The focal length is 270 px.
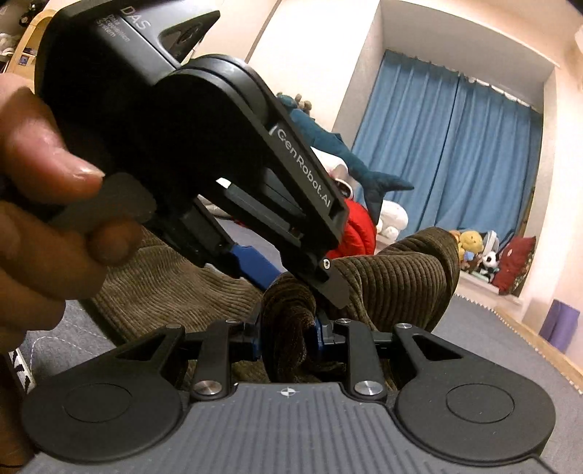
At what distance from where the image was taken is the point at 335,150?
124.9cm

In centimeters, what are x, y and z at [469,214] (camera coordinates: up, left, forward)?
(25.1, -150.1, 190.5)

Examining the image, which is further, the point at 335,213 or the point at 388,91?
the point at 388,91

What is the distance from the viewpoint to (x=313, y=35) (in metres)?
1.57

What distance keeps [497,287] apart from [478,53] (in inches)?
75.22

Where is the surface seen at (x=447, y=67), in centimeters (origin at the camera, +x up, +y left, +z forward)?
(169.1, -150.3, 185.5)

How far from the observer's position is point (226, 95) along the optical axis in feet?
0.22

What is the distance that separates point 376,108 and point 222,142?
8.182ft

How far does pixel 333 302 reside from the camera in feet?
0.47

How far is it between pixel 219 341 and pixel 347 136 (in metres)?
2.14

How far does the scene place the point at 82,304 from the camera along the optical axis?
0.23 metres

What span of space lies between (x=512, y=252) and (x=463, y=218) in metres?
0.72

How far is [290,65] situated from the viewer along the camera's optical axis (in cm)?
163.1

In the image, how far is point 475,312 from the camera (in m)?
1.05

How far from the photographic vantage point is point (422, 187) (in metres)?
2.03

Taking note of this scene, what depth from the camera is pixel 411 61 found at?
1.97 meters

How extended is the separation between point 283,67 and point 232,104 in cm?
200.4

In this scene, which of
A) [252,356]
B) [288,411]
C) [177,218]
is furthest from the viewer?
[177,218]

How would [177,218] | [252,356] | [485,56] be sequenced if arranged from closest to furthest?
[252,356], [177,218], [485,56]

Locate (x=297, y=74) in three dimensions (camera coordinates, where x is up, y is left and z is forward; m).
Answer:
(1.176, -0.051, 1.619)

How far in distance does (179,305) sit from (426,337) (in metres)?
0.30

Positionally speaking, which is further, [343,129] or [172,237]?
[343,129]

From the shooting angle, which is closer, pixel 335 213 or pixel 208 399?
pixel 208 399
